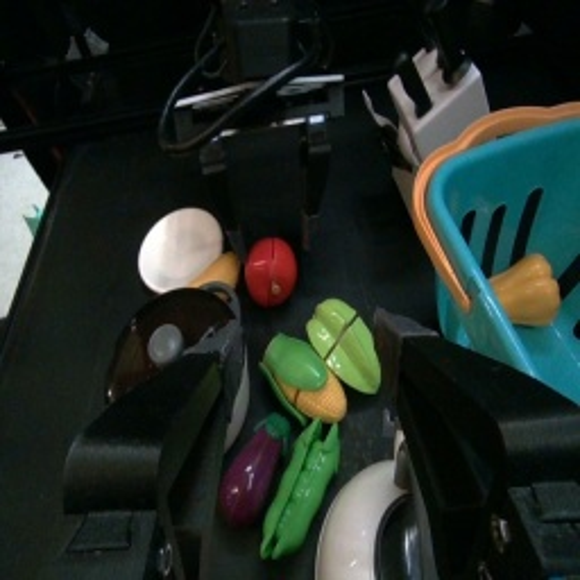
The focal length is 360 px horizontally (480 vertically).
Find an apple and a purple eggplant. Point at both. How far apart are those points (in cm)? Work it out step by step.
Apple: pixel (273, 268), depth: about 35.6 cm
Purple eggplant: pixel (250, 476), depth: about 27.1 cm
Gap across the image: about 12.4 cm
Depth gap = 35.6 - 27.1 = 8.5 cm
Straight-line distance = sqrt(gap across the image^2 + depth gap^2) = sqrt(12.4^2 + 8.5^2) = 15.0 cm
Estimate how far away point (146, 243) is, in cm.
43.6
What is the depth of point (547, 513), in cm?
6.7
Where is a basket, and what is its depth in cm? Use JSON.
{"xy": [513, 227], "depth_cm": 32.1}
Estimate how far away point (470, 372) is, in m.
0.091
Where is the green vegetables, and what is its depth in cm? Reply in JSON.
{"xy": [334, 354], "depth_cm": 31.3}
